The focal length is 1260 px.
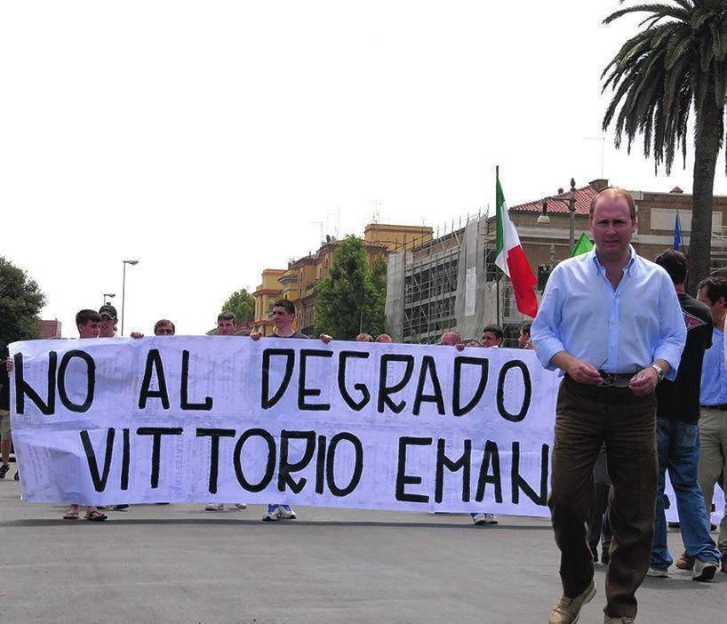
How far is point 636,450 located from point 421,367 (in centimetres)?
620

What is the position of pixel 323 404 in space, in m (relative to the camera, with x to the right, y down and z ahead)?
(-0.36, 0.83, 11.29)

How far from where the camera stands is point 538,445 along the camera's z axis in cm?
1153

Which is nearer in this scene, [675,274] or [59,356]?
[675,274]

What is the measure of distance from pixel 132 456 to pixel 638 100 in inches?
893

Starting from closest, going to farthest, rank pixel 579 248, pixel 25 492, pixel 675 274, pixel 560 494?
pixel 560 494
pixel 675 274
pixel 25 492
pixel 579 248

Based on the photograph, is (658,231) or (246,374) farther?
(658,231)

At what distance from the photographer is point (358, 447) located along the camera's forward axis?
11227mm

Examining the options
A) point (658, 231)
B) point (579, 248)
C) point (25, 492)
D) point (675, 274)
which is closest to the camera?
point (675, 274)

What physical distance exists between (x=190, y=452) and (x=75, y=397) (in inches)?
43.4

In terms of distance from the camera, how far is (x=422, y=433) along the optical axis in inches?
448

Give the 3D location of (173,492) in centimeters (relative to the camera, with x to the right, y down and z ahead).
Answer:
(-165, 156, 1092)

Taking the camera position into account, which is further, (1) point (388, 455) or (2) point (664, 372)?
(1) point (388, 455)

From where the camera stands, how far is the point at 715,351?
8.73 meters

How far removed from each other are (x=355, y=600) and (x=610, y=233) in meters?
2.16

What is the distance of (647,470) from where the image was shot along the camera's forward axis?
5.36 m

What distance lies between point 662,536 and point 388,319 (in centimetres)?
7092

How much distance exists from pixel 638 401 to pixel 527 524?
255 inches

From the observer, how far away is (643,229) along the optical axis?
68562mm

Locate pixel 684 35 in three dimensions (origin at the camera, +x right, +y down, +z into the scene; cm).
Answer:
(748, -645, 2927)

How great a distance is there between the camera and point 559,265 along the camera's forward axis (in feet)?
18.3

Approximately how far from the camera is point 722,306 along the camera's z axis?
8.44 metres

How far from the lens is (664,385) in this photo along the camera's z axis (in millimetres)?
7750
